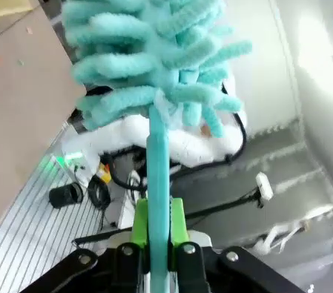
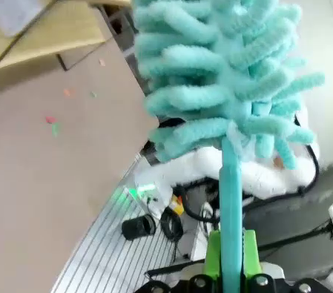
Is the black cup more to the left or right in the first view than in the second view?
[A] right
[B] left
[B] left
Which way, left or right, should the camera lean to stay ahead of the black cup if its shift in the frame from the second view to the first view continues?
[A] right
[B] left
[B] left
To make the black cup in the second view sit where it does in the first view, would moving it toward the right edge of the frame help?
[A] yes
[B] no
[B] no
